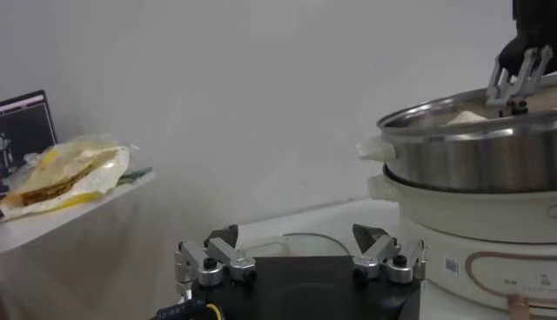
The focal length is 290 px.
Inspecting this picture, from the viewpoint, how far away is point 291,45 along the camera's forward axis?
66.2cm

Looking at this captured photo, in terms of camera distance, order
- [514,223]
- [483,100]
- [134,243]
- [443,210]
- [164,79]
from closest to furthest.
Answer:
[514,223]
[443,210]
[483,100]
[164,79]
[134,243]

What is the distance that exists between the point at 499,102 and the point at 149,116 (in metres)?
0.713

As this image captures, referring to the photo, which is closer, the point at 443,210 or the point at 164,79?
the point at 443,210

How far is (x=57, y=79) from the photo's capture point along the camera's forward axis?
71.4 centimetres

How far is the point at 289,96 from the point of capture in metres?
0.691

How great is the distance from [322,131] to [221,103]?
0.851 feet

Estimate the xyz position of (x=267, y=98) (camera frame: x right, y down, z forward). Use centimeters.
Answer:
(-3.3, -15.5, 69.6)

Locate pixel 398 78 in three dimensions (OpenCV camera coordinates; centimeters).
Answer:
(27.1, -19.5, 66.0)

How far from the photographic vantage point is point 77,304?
0.889 meters

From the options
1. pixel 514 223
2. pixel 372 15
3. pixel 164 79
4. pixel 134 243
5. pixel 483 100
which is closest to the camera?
pixel 514 223

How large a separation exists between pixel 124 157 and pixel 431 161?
1.777ft

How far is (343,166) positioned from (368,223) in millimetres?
165

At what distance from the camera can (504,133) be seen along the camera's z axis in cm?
26.1

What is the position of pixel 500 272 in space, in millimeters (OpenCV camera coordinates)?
(231, 116, 298)

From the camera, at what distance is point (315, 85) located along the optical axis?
0.680 m

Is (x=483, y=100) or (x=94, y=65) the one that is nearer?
(x=483, y=100)

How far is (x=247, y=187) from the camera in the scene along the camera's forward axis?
76.0 cm

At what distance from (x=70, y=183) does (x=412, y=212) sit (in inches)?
22.53

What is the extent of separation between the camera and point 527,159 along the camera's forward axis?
10.16 inches

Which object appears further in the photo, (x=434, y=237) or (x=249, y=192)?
(x=249, y=192)

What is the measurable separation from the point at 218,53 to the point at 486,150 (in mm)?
588

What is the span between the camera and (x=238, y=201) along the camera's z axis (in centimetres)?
77.2
